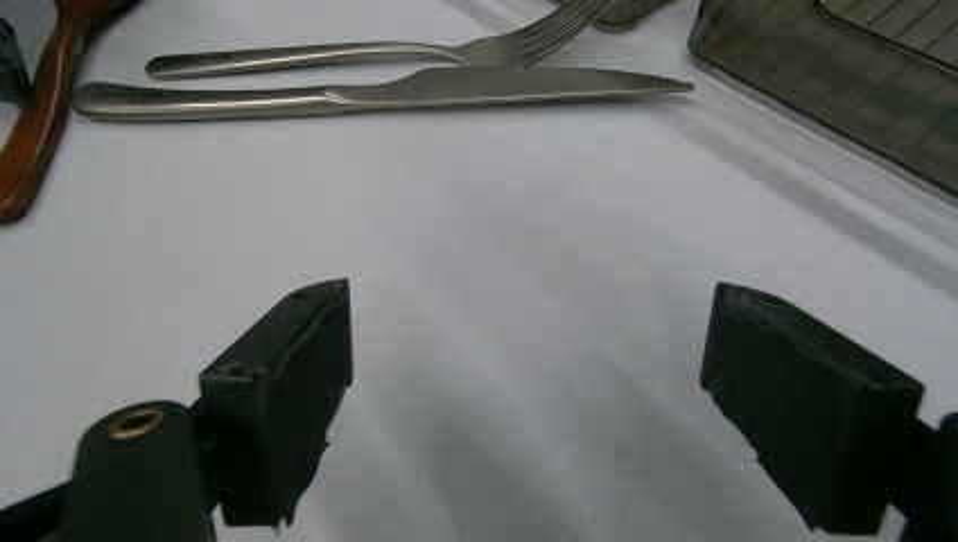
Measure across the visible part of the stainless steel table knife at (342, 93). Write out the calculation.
True span ≈ 22.0 cm
Endpoints: (73, 106), (662, 78)
Apparent span = sqrt((662 - 73)^2 + (106 - 78)^2) = 590 px
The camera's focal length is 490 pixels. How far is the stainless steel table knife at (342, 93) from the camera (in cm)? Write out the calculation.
Depth = focal length * true span / apparent span = 490 * 22.0 / 590 = 18.3 cm
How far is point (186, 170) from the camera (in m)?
0.171
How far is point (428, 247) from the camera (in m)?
0.144
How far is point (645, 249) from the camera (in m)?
0.138
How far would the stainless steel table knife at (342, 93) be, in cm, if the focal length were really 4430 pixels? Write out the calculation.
Depth = focal length * true span / apparent span = 4430 * 22.0 / 590 = 165.2 cm
